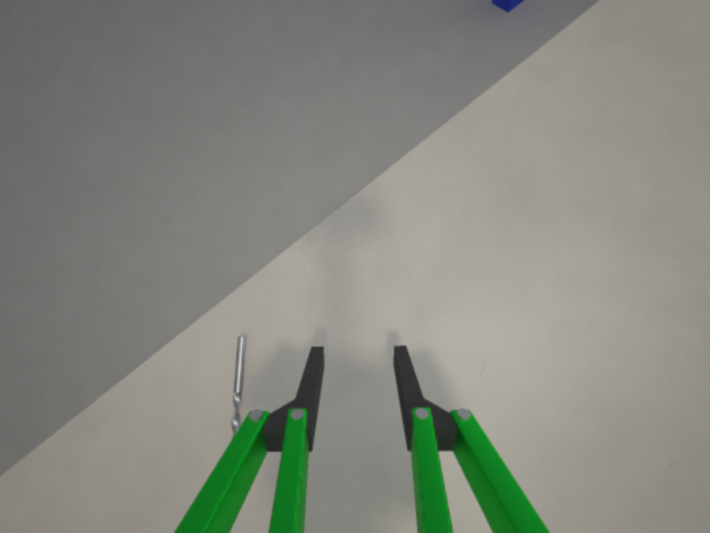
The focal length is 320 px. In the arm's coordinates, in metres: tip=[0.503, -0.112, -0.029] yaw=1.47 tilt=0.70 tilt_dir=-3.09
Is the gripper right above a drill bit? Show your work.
Drill bit: at (239, 382)
Where the gripper would land if it went straight down: (363, 356)
Gap right in the image ~ -0.071 m
Gap up in the image ~ -0.013 m
Image right, in the arm's axes = (cos(yaw), sin(yaw)) = (cos(1.47), sin(1.47)) = (0.101, 0.995)
Image up, in the arm's axes = (-sin(yaw), cos(yaw)) = (-0.995, 0.101)
Move = gap right * image right + gap up * image up = -0.071 * (0.101, 0.995) + (-0.013) * (-0.995, 0.101) = (0.006, -0.072) m
New position = tip + move = (0.503, -0.112) + (0.006, -0.072) = (0.509, -0.184) m
Length of the move = sqrt(0.006**2 + (-0.072)**2) = 0.072 m
Lined up (within 0.02 m)? 0.072 >= 0.02, so no
